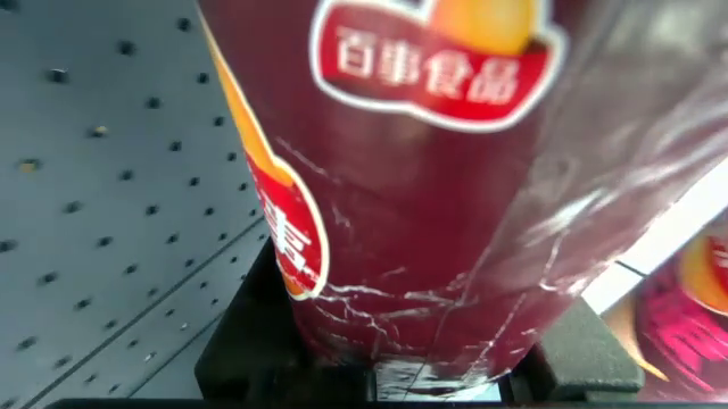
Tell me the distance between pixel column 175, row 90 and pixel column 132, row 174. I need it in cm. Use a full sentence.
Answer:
Between pixel column 175, row 90 and pixel column 132, row 174, the distance is 4.1 cm.
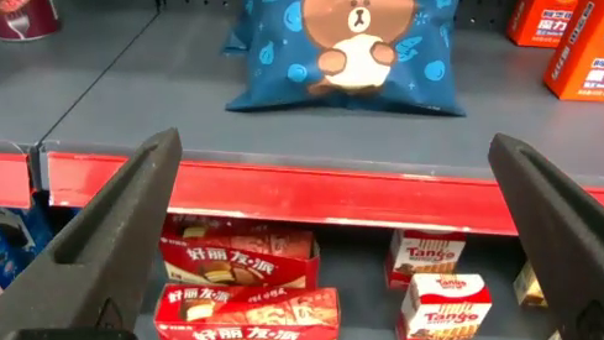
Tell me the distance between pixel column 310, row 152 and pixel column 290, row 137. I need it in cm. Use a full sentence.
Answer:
Between pixel column 310, row 152 and pixel column 290, row 137, the distance is 2.5 cm.
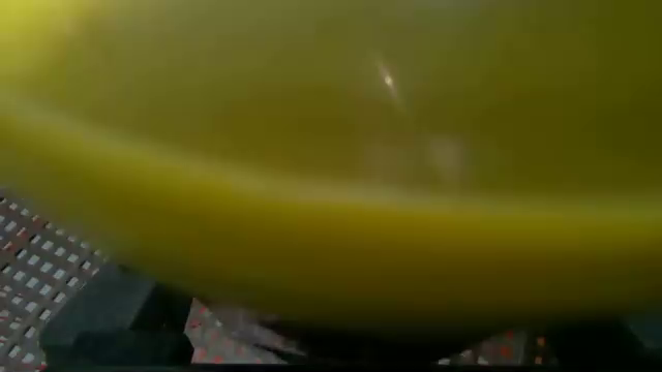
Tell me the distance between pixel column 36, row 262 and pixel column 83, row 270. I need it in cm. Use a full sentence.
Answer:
Between pixel column 36, row 262 and pixel column 83, row 270, the distance is 3.4 cm.
